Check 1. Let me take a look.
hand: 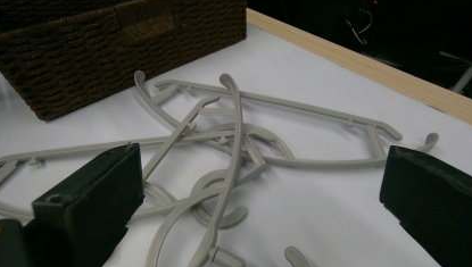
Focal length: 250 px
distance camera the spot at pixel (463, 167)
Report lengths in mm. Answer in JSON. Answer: {"answer_mm": 281}
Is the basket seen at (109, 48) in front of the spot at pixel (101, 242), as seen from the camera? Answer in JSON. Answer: {"answer": false}
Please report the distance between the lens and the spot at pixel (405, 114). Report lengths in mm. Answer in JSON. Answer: {"answer_mm": 343}
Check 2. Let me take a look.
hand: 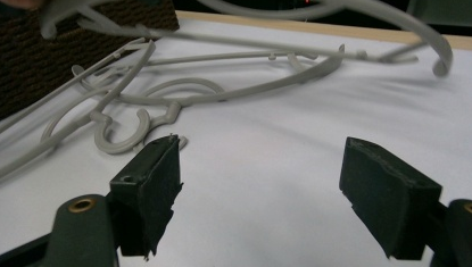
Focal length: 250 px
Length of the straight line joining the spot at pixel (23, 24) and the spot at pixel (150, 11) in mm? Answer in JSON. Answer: {"answer_mm": 204}
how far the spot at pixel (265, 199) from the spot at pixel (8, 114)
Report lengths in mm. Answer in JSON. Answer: {"answer_mm": 399}
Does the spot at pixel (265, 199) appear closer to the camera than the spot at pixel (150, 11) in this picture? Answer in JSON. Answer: {"answer": true}
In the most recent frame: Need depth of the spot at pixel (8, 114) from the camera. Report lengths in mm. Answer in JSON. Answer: {"answer_mm": 359}
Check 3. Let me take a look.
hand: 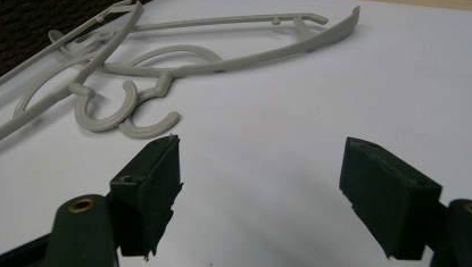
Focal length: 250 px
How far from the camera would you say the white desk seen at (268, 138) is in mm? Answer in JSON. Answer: {"answer_mm": 204}
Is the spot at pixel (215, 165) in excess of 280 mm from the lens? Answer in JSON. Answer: {"answer": false}
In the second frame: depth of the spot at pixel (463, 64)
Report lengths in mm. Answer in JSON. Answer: {"answer_mm": 290}
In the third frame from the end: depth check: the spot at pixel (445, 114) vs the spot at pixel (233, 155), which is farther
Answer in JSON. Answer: {"answer": "spot at pixel (445, 114)"}
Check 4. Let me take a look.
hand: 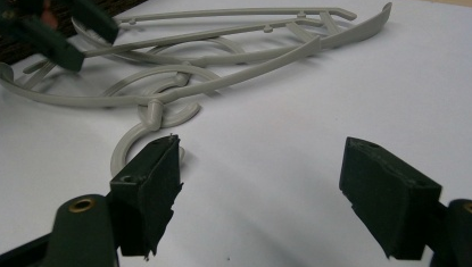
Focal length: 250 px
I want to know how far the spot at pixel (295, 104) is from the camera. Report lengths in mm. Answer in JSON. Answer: {"answer_mm": 220}
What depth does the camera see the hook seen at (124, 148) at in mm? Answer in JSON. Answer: {"answer_mm": 211}
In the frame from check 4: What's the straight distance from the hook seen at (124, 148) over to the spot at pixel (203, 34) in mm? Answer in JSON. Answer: {"answer_mm": 166}
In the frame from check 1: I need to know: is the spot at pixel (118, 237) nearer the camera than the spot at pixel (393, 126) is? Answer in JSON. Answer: {"answer": true}
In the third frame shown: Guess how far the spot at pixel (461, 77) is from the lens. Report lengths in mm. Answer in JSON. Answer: {"answer_mm": 219}
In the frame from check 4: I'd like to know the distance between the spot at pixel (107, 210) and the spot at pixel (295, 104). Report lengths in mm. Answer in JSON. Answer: {"answer_mm": 184}
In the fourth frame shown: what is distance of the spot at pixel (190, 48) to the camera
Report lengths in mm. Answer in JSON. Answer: {"answer_mm": 304}
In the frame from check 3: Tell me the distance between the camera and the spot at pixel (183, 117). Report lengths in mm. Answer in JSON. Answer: {"answer_mm": 235}
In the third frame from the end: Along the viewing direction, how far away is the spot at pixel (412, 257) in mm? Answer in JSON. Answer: {"answer_mm": 71}
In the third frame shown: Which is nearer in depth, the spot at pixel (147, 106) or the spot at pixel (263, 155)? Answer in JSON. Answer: {"answer": "spot at pixel (263, 155)"}
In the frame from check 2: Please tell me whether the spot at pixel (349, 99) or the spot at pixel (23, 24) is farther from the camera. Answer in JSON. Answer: {"answer": "spot at pixel (23, 24)"}
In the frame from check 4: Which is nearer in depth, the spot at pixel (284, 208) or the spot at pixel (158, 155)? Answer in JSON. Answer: {"answer": "spot at pixel (158, 155)"}
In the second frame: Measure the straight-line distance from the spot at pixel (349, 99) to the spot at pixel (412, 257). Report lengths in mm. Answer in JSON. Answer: {"answer_mm": 232}
